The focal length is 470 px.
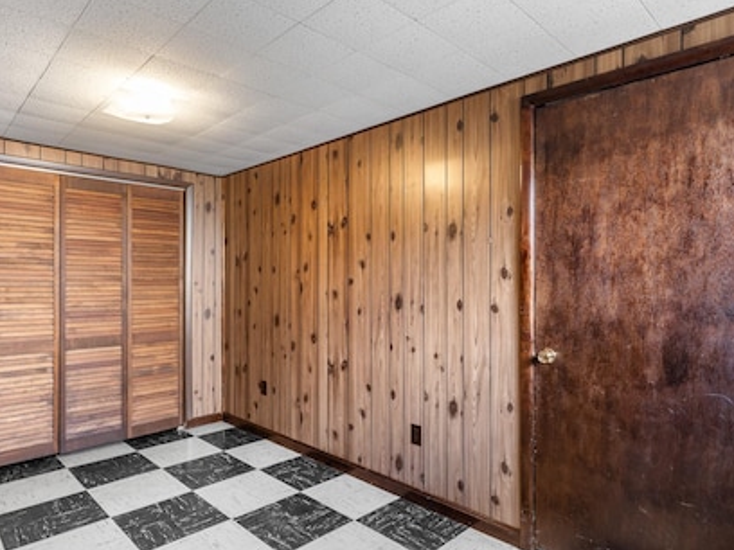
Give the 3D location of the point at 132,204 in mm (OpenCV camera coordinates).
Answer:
(-1910, -567, 3773)

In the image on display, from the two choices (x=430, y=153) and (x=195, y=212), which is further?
(x=195, y=212)

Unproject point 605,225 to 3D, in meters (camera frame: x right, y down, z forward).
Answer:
(1.01, -0.20, 2.09)

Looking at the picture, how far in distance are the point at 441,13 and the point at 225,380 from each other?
354cm

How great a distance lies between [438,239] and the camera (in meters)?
2.68

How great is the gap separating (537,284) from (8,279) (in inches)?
133

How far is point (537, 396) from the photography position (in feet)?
7.39

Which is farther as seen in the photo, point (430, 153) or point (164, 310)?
point (164, 310)

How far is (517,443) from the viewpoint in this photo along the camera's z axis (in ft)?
7.56

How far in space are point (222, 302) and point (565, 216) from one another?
3.15 meters

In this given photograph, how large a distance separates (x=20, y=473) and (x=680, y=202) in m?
4.01

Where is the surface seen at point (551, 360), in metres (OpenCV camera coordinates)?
(0.84, 0.40, 2.21)

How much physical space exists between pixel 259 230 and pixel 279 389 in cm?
132

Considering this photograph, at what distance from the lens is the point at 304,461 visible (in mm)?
3295

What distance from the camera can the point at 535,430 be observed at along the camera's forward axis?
225 centimetres

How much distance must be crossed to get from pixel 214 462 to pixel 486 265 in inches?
90.9

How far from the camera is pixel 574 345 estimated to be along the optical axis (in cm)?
215

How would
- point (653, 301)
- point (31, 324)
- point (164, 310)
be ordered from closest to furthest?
point (653, 301) → point (31, 324) → point (164, 310)

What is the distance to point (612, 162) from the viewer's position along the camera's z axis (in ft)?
6.85

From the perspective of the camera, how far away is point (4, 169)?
10.4 ft

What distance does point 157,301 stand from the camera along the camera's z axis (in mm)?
3896

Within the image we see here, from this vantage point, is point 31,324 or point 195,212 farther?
point 195,212

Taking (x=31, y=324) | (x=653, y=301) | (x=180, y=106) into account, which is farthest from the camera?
(x=31, y=324)
